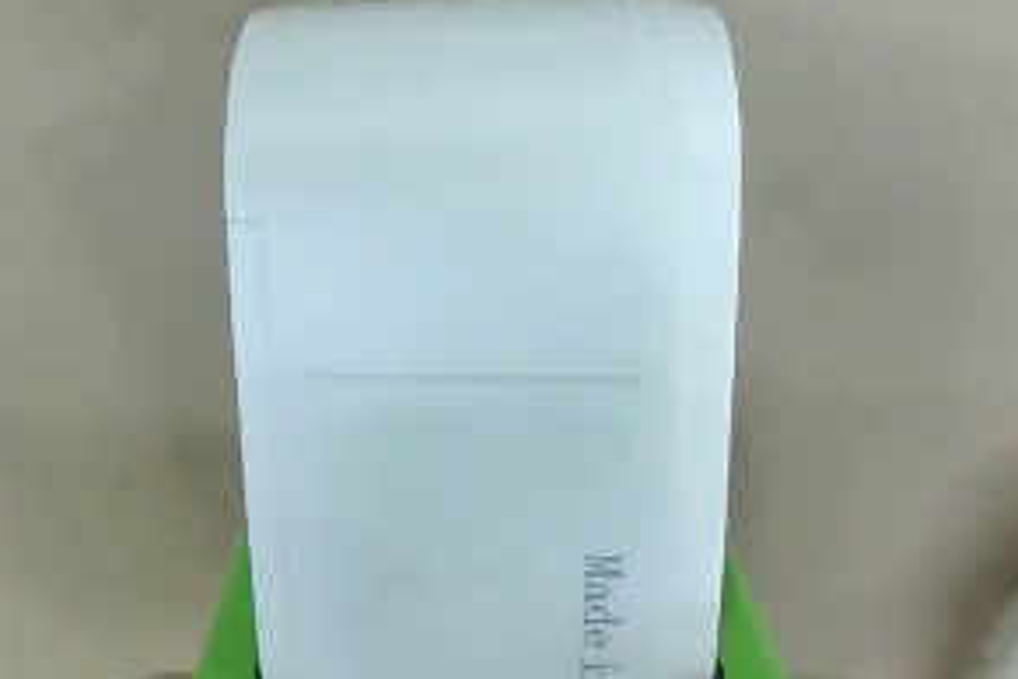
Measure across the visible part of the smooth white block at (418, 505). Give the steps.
True size ≈ 4.3 cm
Opposite edges: (250, 505), (725, 505)
Apparent size = 725 - 250 = 475 px
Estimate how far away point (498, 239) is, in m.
0.105
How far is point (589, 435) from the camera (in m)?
0.108
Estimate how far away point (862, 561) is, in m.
0.188
